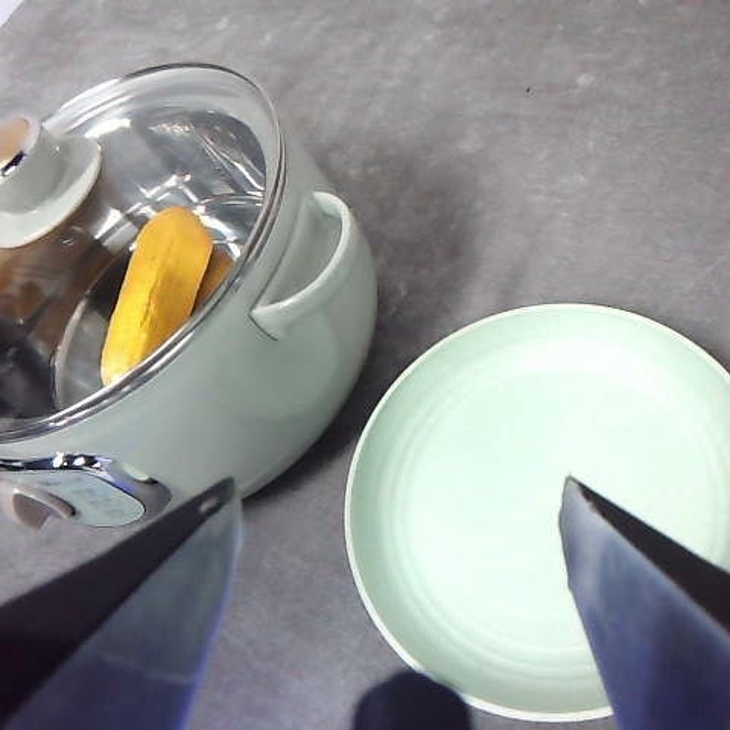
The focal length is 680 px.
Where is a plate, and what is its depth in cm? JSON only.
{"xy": [536, 396], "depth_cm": 37.0}
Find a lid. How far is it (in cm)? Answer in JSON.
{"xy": [12, 292], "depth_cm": 43.8}
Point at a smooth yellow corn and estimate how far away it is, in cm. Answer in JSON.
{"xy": [168, 265], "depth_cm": 41.7}
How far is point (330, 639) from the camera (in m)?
0.353
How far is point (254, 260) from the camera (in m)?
0.312
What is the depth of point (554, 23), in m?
0.525
